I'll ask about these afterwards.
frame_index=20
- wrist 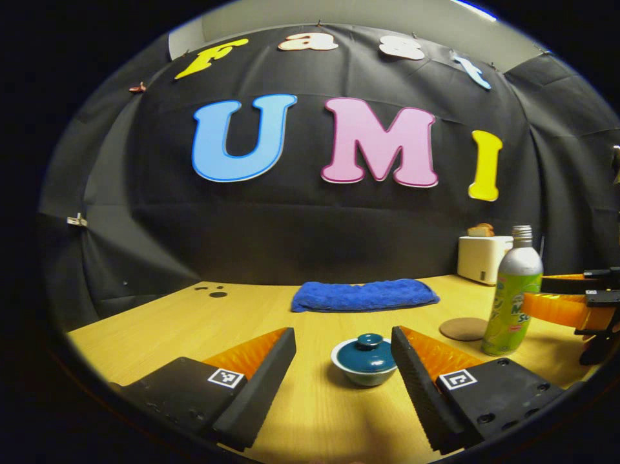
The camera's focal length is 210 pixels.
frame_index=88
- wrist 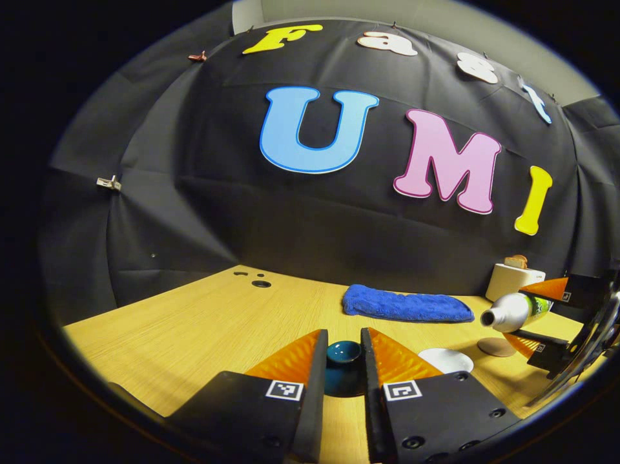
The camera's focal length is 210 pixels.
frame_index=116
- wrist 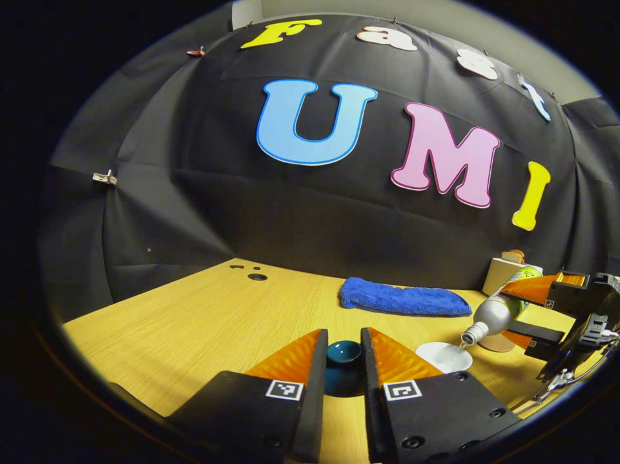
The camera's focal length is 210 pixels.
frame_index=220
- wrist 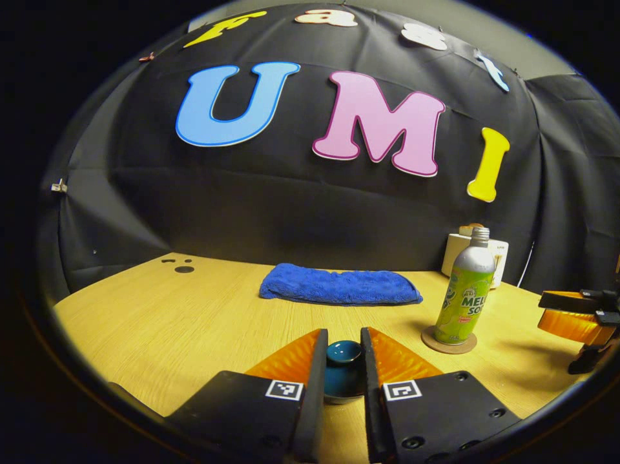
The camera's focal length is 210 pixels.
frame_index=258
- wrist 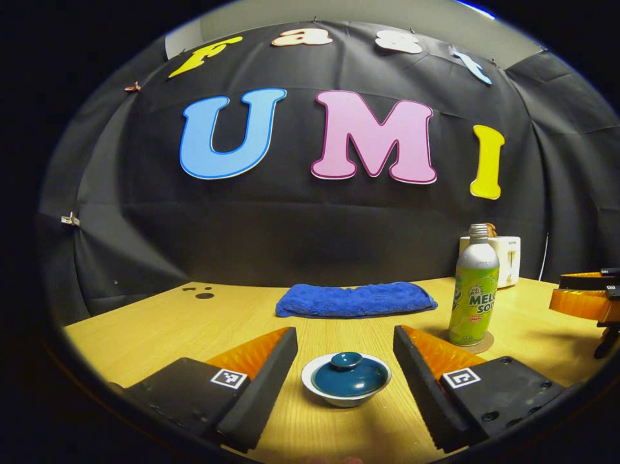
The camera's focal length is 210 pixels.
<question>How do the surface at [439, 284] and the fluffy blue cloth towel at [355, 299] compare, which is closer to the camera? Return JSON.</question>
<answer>{"answer": "fluffy blue cloth towel at [355, 299]"}</answer>
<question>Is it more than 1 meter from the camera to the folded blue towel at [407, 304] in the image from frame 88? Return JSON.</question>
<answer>{"answer": false}</answer>
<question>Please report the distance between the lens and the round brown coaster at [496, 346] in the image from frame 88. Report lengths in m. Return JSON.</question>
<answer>{"answer_m": 0.215}</answer>
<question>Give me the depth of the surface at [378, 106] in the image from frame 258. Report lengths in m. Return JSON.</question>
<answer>{"answer_m": 0.516}</answer>
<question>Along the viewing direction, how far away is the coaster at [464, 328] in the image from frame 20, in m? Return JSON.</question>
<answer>{"answer_m": 0.230}</answer>
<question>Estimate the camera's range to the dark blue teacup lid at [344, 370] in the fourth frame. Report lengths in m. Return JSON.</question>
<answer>{"answer_m": 0.097}</answer>
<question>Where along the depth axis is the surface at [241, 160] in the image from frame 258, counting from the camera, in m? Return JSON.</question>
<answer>{"answer_m": 0.537}</answer>
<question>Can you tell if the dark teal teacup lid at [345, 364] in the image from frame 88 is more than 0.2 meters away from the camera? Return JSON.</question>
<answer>{"answer": false}</answer>
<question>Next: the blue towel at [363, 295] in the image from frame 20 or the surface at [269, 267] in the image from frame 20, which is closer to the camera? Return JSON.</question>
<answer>{"answer": "blue towel at [363, 295] in the image from frame 20"}</answer>
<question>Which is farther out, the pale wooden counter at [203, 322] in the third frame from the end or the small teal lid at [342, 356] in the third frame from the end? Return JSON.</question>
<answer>{"answer": "pale wooden counter"}</answer>
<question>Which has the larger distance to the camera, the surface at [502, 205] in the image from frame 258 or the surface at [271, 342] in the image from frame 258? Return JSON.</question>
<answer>{"answer": "surface at [502, 205] in the image from frame 258"}</answer>
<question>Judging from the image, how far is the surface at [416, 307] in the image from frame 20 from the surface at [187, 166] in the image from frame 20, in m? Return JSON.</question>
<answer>{"answer_m": 0.788}</answer>
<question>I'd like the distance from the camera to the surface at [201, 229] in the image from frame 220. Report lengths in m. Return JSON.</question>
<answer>{"answer_m": 0.563}</answer>
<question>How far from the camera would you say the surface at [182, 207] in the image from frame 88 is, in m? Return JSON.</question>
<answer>{"answer_m": 0.618}</answer>
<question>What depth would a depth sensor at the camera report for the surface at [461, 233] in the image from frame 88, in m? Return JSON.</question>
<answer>{"answer_m": 0.555}</answer>
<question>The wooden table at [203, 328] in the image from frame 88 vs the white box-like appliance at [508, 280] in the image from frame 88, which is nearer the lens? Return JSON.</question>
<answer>{"answer": "wooden table"}</answer>
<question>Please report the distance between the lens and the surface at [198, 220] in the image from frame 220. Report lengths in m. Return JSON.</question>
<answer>{"answer_m": 0.552}</answer>
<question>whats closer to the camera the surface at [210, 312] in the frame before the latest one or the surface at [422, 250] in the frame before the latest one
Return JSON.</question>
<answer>{"answer": "surface at [210, 312] in the frame before the latest one"}</answer>
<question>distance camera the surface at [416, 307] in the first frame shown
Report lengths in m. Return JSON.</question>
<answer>{"answer_m": 0.388}</answer>
